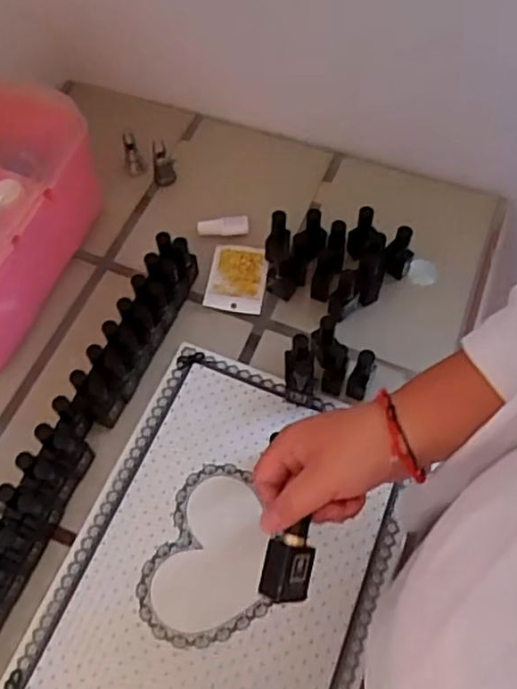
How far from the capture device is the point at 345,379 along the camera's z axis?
2.426ft

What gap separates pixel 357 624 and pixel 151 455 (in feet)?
0.85

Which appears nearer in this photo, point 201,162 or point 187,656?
point 187,656

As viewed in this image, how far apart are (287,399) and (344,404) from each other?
6.4cm

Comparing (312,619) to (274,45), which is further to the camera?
(312,619)

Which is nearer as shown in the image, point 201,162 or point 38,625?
point 38,625

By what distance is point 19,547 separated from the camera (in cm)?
62.3

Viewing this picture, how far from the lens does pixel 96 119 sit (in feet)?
3.30

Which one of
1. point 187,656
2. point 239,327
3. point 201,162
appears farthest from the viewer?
point 201,162

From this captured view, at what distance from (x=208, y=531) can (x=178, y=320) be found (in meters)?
0.26

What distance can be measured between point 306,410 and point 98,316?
28.8cm

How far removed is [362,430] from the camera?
0.47 m

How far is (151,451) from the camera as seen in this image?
28.18 inches

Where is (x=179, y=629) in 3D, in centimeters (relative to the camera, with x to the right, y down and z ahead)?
(-7.5, 26.2, 64.0)

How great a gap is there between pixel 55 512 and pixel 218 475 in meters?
0.17

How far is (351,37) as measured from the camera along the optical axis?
56.3 centimetres

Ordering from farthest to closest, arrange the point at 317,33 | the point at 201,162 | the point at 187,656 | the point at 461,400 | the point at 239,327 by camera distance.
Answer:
the point at 201,162, the point at 239,327, the point at 187,656, the point at 317,33, the point at 461,400

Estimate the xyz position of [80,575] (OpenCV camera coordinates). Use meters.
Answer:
(-0.175, 0.222, 0.663)

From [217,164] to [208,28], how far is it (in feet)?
1.23

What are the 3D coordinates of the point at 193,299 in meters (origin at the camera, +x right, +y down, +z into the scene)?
(-0.079, -0.058, 0.797)

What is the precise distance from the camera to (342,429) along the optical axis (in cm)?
47.7

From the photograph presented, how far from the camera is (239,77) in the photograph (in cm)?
66.2

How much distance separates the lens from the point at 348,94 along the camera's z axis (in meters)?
0.69
